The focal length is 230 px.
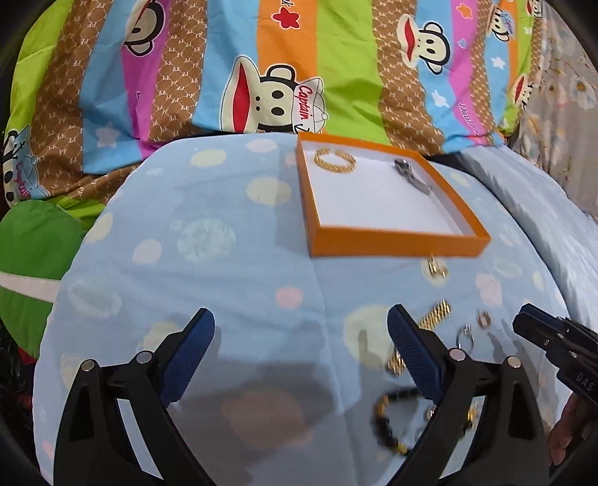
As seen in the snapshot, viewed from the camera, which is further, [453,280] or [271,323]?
[453,280]

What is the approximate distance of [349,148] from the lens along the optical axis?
0.32 meters

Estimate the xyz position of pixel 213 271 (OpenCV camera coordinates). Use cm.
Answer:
(-6.4, 2.2, 16.5)

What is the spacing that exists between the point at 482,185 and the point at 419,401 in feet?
1.56

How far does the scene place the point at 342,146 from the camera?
320 millimetres

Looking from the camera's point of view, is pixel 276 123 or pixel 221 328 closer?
pixel 221 328

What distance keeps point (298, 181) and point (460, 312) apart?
8.66 inches

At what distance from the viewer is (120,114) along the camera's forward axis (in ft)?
1.03

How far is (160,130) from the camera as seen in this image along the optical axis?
364mm

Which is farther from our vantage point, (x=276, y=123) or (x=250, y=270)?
(x=276, y=123)

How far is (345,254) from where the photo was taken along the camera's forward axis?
0.615ft

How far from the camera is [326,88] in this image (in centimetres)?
39.4

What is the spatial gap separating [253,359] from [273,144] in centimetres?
29.7

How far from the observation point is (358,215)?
0.23 meters

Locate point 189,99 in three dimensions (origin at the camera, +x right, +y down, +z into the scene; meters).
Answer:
(-0.217, -0.285, 0.355)

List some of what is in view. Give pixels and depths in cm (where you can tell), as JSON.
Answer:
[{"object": "gold watch", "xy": [435, 313], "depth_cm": 15.5}, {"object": "black-and-gold bracelet", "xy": [384, 423]}, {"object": "pale blue pillow", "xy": [542, 209]}, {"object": "orange tray", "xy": [396, 239], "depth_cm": 17.8}, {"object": "bright striped monkey-print quilt", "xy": [261, 74], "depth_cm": 34.1}, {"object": "gold earring", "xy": [437, 266], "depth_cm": 19.2}]

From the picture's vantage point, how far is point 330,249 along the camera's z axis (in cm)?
18.1

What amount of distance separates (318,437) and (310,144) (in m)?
0.33
